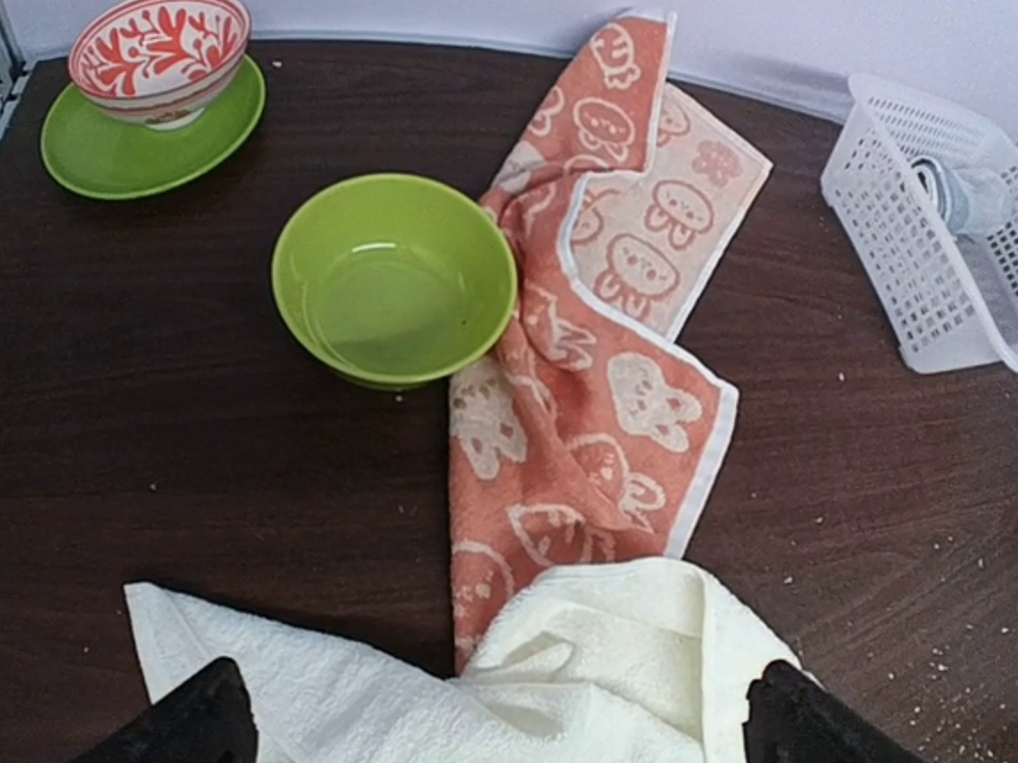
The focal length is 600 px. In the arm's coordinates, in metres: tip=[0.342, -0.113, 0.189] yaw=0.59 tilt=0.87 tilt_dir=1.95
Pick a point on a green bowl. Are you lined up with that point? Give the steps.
Green bowl: at (394, 271)
Spot straight below the gripper: (410, 666)
Error right in the picture: about -0.019 m
Error up in the picture: about 0.193 m
Picture right, in the arm's axes = (cos(yaw), sin(yaw)) = (cos(0.59), sin(0.59)) = (0.831, 0.556)
Picture up, in the arm's axes = (-sin(yaw), cos(yaw)) = (-0.556, 0.831)
Move = error right * picture right + error up * picture up = -0.019 * (0.831, 0.556) + 0.193 * (-0.556, 0.831) = (-0.123, 0.150) m
Goal = tip + move = (0.342, -0.113) + (-0.123, 0.150) = (0.219, 0.037) m
Distance to move = sqrt((-0.123)^2 + 0.150^2) = 0.194 m
Lined up (within 0.02 m)? 0.194 >= 0.02, so no
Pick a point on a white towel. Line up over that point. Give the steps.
White towel: at (599, 694)
Spot straight below the gripper: (410, 666)
Error right in the picture: about 0.087 m
Error up in the picture: about -0.014 m
Picture right, in the arm's axes = (cos(yaw), sin(yaw)) = (cos(0.59), sin(0.59)) = (0.831, 0.556)
Picture up, in the arm's axes = (-sin(yaw), cos(yaw)) = (-0.556, 0.831)
Move = error right * picture right + error up * picture up = 0.087 * (0.831, 0.556) + (-0.014) * (-0.556, 0.831) = (0.080, 0.037) m
Goal = tip + move = (0.342, -0.113) + (0.080, 0.037) = (0.422, -0.076) m
Distance to move = sqrt(0.080^2 + 0.037^2) = 0.088 m
Already lined up (within 0.02 m)? 0.088 >= 0.02, so no
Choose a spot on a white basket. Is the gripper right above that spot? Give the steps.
White basket: at (965, 302)
Spot straight below the gripper: (410, 666)
Error right in the picture: about 0.343 m
Error up in the picture: about 0.198 m
Picture right, in the arm's axes = (cos(yaw), sin(yaw)) = (cos(0.59), sin(0.59)) = (0.831, 0.556)
Picture up, in the arm's axes = (-sin(yaw), cos(yaw)) = (-0.556, 0.831)
Move = error right * picture right + error up * picture up = 0.343 * (0.831, 0.556) + 0.198 * (-0.556, 0.831) = (0.175, 0.355) m
Goal = tip + move = (0.342, -0.113) + (0.175, 0.355) = (0.517, 0.242) m
Distance to move = sqrt(0.175^2 + 0.355^2) = 0.396 m
Lined up (within 0.02 m)? 0.396 >= 0.02, so no
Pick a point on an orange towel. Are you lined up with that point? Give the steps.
Orange towel: at (592, 428)
Spot straight below the gripper: (410, 666)
Error right in the picture: about 0.088 m
Error up in the picture: about 0.117 m
Picture right, in the arm's axes = (cos(yaw), sin(yaw)) = (cos(0.59), sin(0.59)) = (0.831, 0.556)
Picture up, in the arm's axes = (-sin(yaw), cos(yaw)) = (-0.556, 0.831)
Move = error right * picture right + error up * picture up = 0.088 * (0.831, 0.556) + 0.117 * (-0.556, 0.831) = (0.008, 0.146) m
Goal = tip + move = (0.342, -0.113) + (0.008, 0.146) = (0.350, 0.033) m
Distance to move = sqrt(0.008^2 + 0.146^2) = 0.146 m
Lined up (within 0.02 m)? 0.146 >= 0.02, so no
